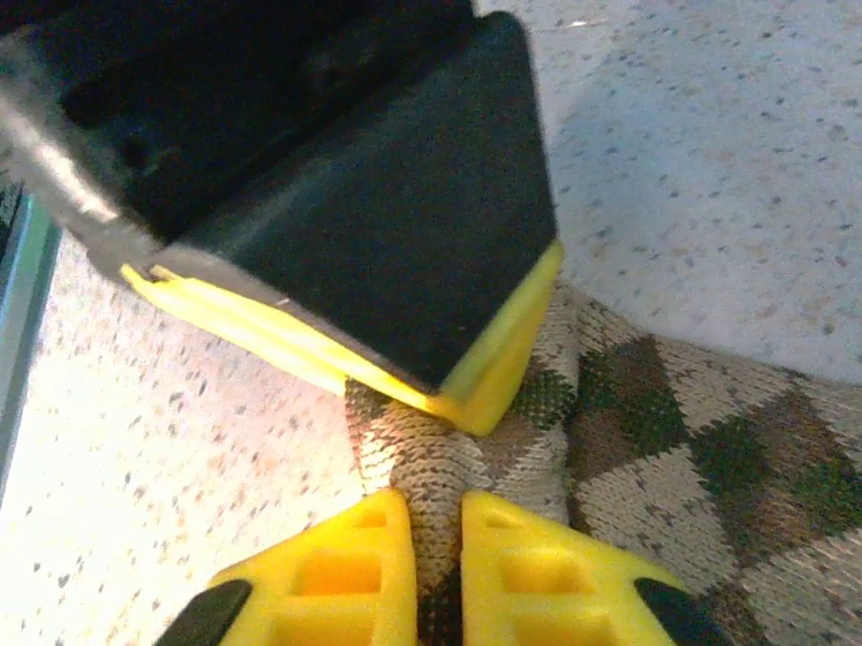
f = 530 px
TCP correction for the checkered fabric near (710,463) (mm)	right by 53 / up by 3
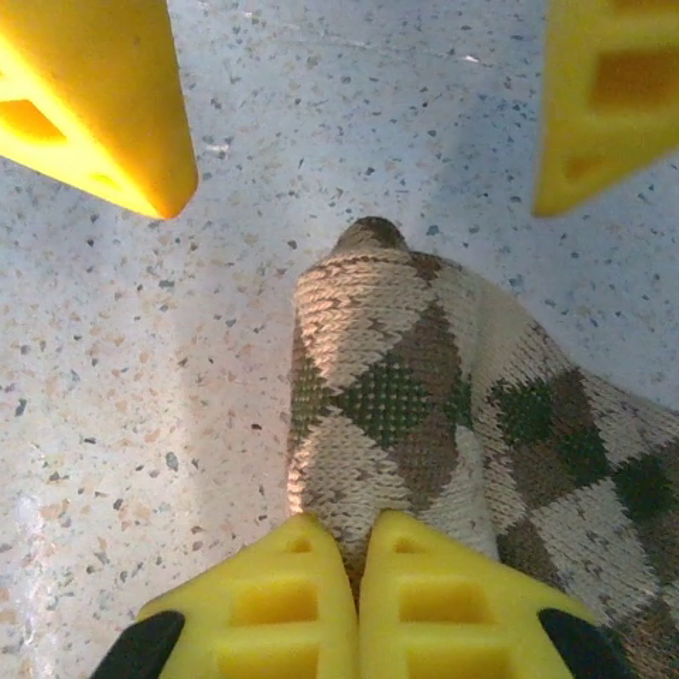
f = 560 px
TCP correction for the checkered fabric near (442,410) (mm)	right by 14 / up by 19
